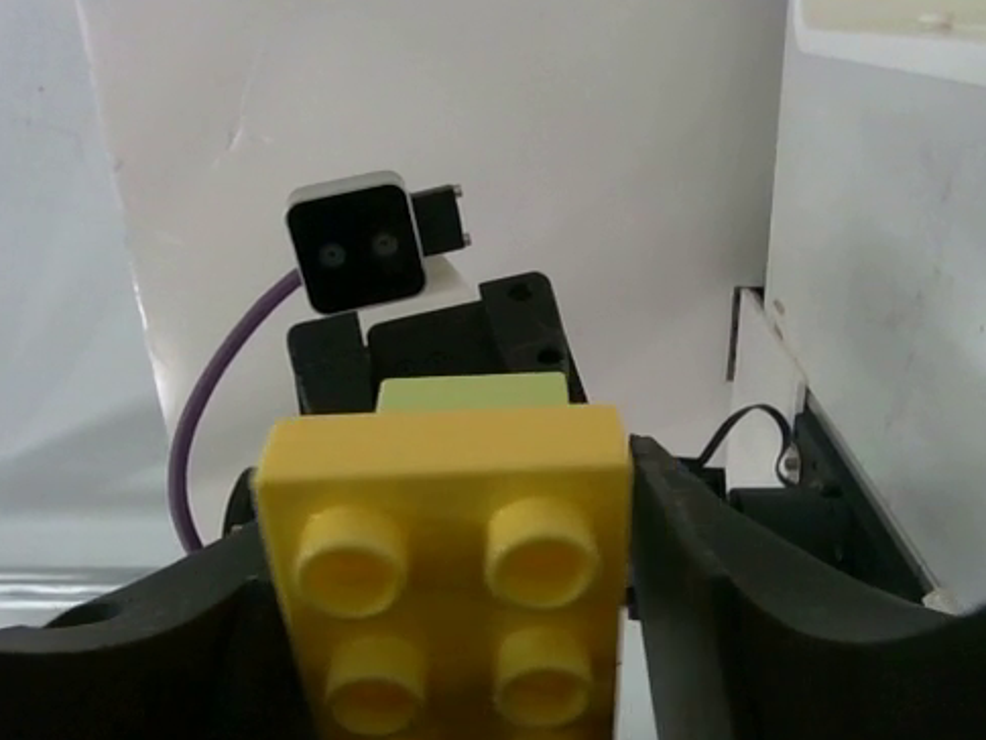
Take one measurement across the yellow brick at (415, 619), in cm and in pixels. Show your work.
Actual span ≈ 3.8 cm
Edges: (287, 621), (618, 617)
Span in pixels = √((618 - 287)² + (621 - 617)²) = 331 px
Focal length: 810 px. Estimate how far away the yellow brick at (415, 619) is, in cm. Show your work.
Distance = focal length × actual span / span in pixels = 810 × 3.8 / 331 = 9.3 cm
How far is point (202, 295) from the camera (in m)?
0.703
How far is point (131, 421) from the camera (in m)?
0.809
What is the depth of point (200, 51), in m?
0.627
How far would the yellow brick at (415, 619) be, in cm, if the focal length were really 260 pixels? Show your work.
Distance = focal length × actual span / span in pixels = 260 × 3.8 / 331 = 3.0 cm
